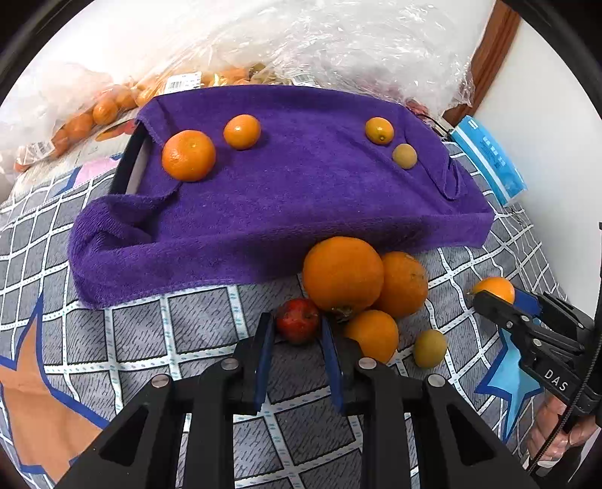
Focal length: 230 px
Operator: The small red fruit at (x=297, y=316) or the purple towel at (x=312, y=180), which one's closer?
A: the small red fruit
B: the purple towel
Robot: A
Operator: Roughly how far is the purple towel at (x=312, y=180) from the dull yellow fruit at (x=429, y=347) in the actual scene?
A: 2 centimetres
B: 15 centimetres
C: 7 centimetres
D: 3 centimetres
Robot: B
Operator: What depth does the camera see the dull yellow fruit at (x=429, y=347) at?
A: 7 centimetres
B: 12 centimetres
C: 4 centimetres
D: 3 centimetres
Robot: B
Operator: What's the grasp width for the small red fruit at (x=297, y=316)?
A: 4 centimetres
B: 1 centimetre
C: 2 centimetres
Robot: C
